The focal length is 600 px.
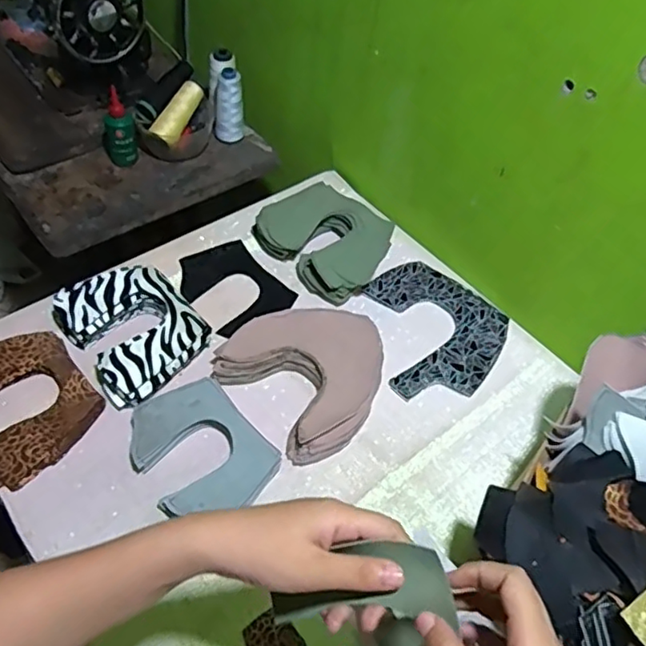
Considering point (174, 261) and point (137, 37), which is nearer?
point (174, 261)

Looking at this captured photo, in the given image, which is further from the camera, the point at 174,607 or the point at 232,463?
the point at 232,463

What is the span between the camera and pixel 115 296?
68.7cm

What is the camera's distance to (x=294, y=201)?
79.4cm

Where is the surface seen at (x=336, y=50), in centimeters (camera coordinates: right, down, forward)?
(1.7, -37.3, 82.1)

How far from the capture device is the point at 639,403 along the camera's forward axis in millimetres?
531

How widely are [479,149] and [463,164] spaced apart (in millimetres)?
36

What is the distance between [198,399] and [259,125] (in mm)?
588

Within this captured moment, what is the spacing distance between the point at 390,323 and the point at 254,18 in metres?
0.545

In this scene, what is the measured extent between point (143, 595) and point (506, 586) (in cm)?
20.2

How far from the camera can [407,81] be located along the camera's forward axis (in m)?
0.730

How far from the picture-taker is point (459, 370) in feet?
2.358

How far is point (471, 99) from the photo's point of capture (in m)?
0.678

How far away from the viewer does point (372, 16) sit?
0.737m

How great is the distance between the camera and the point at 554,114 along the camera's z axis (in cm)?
61.1

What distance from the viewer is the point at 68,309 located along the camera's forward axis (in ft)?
2.192

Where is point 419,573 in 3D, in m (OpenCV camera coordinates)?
(0.054, 0.143, 0.345)

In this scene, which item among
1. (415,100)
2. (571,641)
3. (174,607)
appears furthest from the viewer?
(415,100)

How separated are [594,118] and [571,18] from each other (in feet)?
0.302

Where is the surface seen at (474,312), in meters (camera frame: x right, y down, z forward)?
(0.189, -0.013, 0.768)

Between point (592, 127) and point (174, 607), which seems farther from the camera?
point (592, 127)

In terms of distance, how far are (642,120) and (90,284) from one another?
58.8 centimetres

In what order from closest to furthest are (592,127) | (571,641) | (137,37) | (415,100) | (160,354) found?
(571,641) < (592,127) < (160,354) < (415,100) < (137,37)
